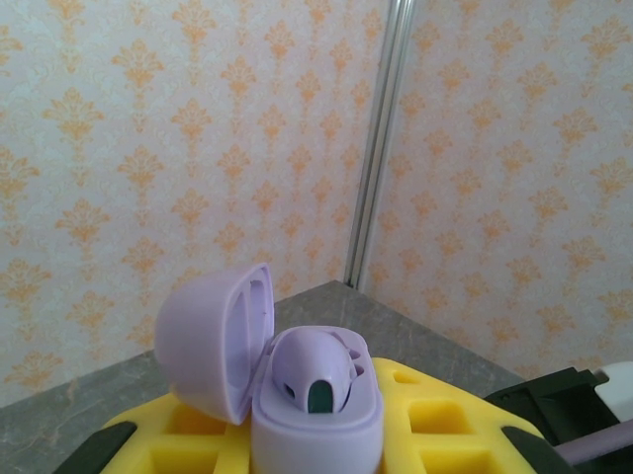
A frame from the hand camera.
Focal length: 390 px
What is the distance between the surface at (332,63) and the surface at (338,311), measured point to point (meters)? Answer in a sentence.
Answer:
The straight-line distance between the surface at (332,63) and the surface at (338,311) is 0.461 metres.
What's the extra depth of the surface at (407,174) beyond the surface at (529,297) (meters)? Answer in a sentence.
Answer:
The range offset of the surface at (407,174) beyond the surface at (529,297) is 0.121 metres.
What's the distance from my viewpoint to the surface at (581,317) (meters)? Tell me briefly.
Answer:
The surface at (581,317) is at a depth of 0.626 metres.
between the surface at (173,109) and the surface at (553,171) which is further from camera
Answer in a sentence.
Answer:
When the surface at (173,109) and the surface at (553,171) are compared by camera distance, the farther is the surface at (553,171).
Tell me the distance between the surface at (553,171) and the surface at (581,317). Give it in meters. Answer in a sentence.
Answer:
The surface at (553,171) and the surface at (581,317) sit about 0.242 metres from each other.
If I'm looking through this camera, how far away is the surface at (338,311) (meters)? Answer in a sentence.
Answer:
Measured from the camera, the surface at (338,311) is 0.773 metres away.
